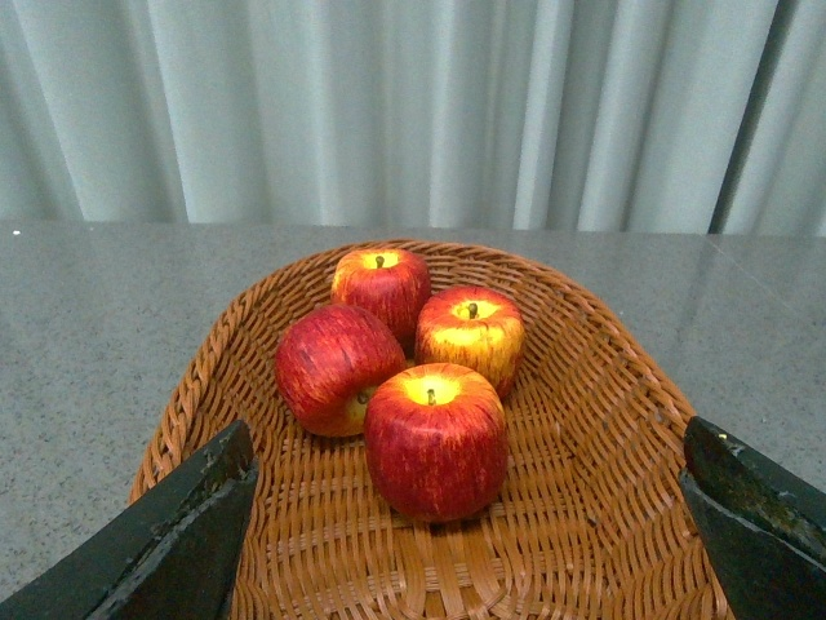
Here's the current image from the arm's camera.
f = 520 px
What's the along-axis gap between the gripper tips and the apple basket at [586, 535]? 8.0 centimetres
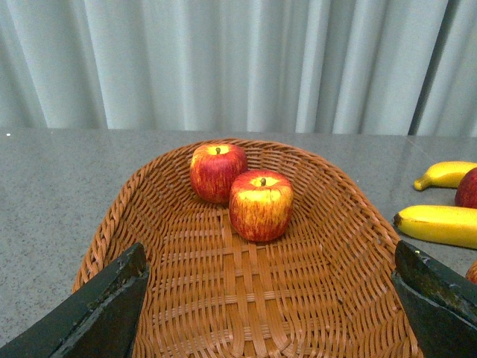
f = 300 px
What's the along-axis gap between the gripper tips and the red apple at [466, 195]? 22.4 centimetres
